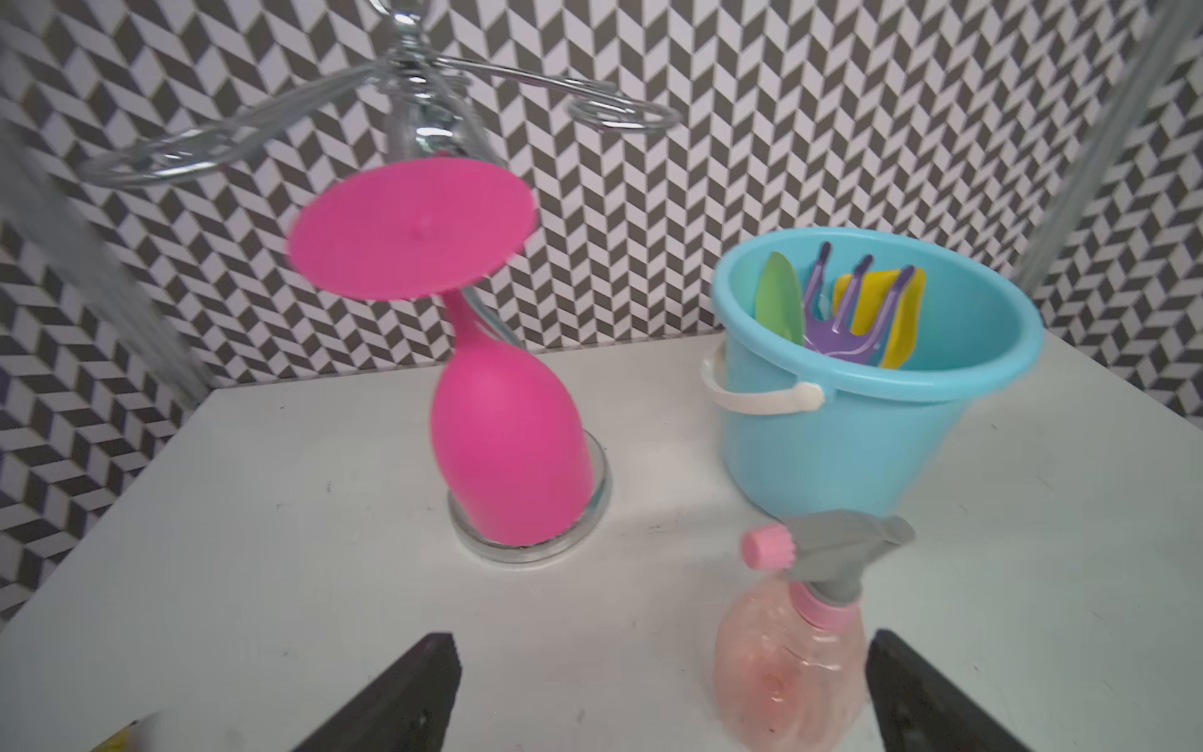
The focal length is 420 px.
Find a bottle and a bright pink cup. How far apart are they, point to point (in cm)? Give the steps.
Bottle: at (789, 657), depth ≈ 20.6 cm
Bright pink cup: at (506, 443), depth ≈ 20.3 cm
Offset across the image ≈ 16.8 cm
Depth offset = 20.6 - 20.3 = 0.3 cm
Distance = √(offset across the image² + depth offset²) = √(16.8² + 0.3²) = 16.8 cm
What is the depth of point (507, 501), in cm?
22.2
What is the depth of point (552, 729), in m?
0.267
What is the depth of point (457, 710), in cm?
27.5
